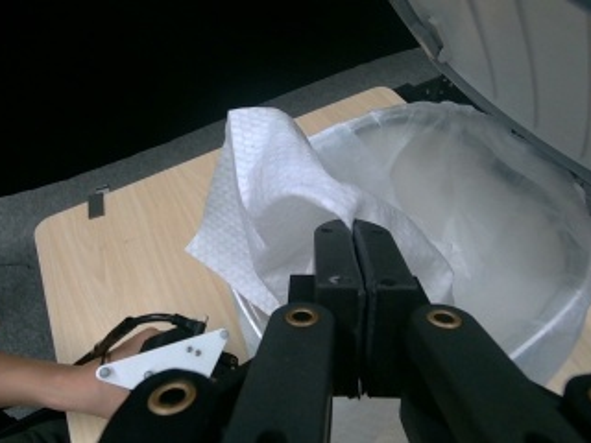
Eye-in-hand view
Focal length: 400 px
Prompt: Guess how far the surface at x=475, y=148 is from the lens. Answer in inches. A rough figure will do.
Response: About 11 in.

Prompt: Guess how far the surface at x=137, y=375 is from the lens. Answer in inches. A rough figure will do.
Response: About 11 in.

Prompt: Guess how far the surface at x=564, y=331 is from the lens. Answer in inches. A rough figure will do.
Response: About 8 in.

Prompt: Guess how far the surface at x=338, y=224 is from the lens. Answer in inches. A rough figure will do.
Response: About 5 in.

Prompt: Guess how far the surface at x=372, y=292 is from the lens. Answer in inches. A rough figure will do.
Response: About 3 in.

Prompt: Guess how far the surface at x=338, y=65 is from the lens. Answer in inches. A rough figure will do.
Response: About 63 in.

